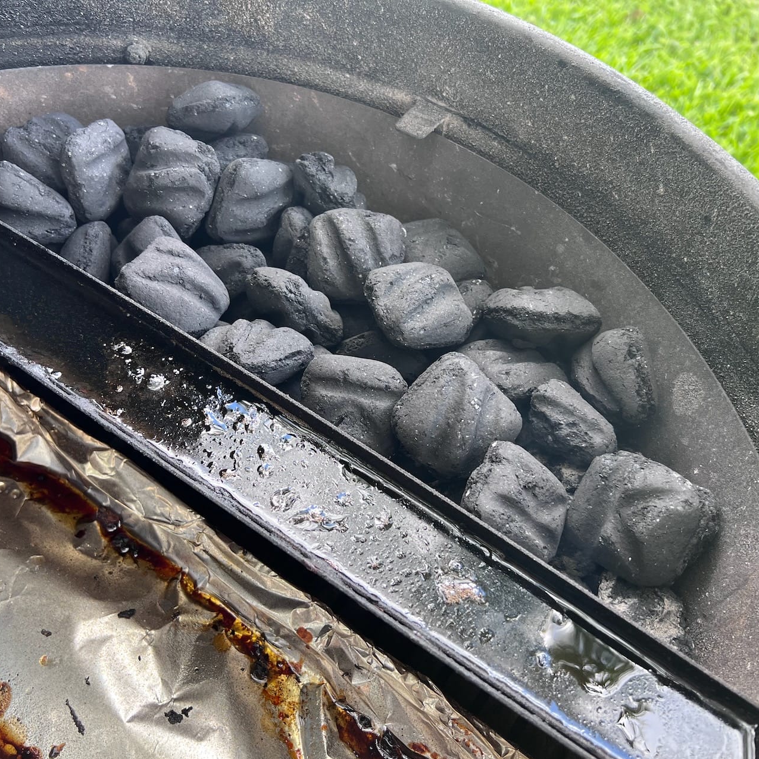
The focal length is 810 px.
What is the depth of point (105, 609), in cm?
28.0
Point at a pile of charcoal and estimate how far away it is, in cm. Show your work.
Location: (362, 322)
Edges: (25, 124), (716, 526)
Apparent size = √((716 - 25)² + (526 - 124)²) = 799 px
True size ≈ 35.7 cm
Distance from the camera = focal length × true size / apparent size = 810 × 35.7 / 799 = 36.2 cm
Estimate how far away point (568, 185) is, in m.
0.373
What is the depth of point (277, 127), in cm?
46.8
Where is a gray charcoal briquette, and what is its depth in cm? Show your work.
Location: (640, 519)
Edges: (571, 499), (715, 537)
Apparent size = √((715 - 571)² + (537 - 499)²) = 149 px
True size ≈ 5.4 cm
Distance from the camera = focal length × true size / apparent size = 810 × 5.4 / 149 = 29.4 cm
